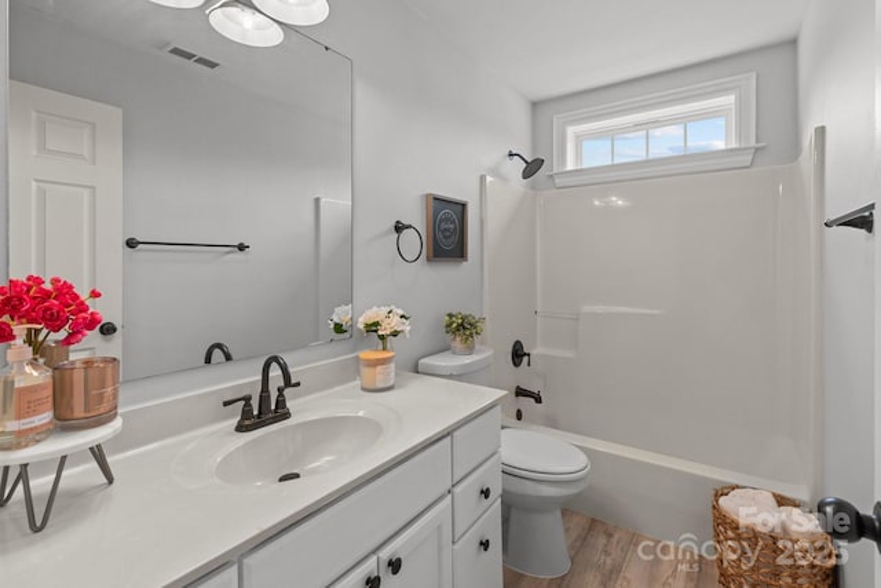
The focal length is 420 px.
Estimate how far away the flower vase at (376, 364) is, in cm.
147.5
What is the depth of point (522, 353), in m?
2.578
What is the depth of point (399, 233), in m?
1.809
